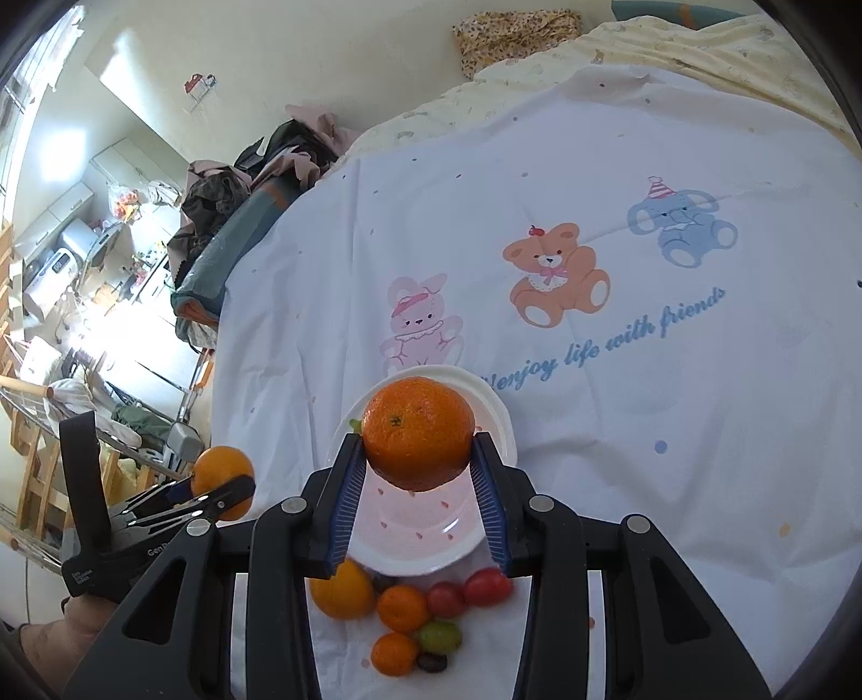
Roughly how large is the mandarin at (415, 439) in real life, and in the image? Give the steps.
Physical size ≈ 4.0 cm
Endpoints: (407, 490), (426, 378)
Apparent size = √((426 - 407)² + (490 - 378)²) = 114 px
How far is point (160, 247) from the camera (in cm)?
218.3
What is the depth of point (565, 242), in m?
0.32
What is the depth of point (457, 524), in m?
0.25
